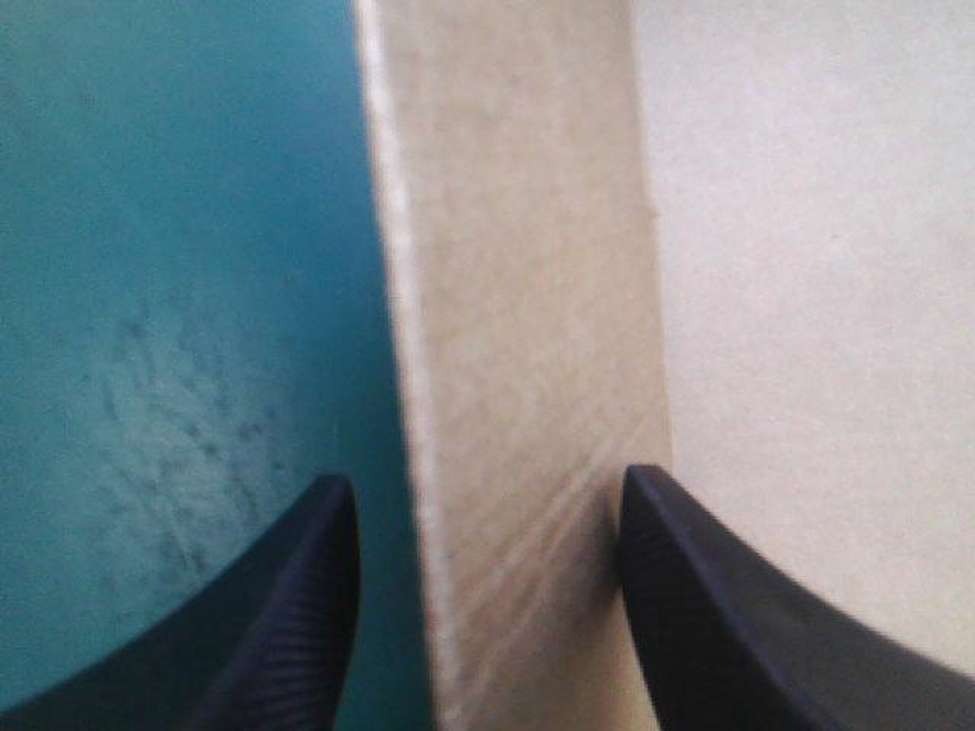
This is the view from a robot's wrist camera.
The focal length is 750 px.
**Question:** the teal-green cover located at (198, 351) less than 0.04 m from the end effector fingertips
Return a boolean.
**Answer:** False

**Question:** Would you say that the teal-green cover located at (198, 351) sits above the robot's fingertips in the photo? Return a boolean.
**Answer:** True

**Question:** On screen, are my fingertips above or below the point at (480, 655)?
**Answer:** Above

